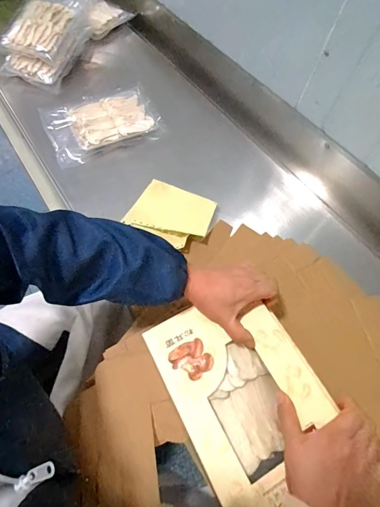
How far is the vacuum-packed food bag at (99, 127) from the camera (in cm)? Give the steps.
Edge pixels: (49, 140), (153, 109)
Actual size: about 24.5 cm
Apparent size = sqrt((153 - 49)^2 + (140 - 109)^2) = 109 px
Focal length: about 320 px
Distance from the camera = focal length * actual size / apparent size = 320 * 24.5 / 109 = 71.9 cm
